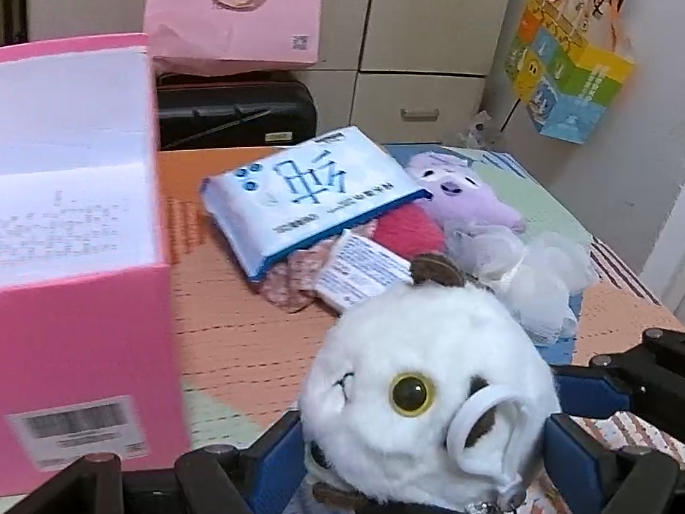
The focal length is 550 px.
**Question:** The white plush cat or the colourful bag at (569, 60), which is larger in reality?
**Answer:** The colourful bag.

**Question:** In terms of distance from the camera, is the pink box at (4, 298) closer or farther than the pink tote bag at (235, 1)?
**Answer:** Closer.

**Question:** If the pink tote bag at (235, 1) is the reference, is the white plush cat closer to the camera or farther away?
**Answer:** Closer.

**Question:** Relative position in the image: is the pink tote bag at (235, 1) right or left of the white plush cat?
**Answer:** Left.

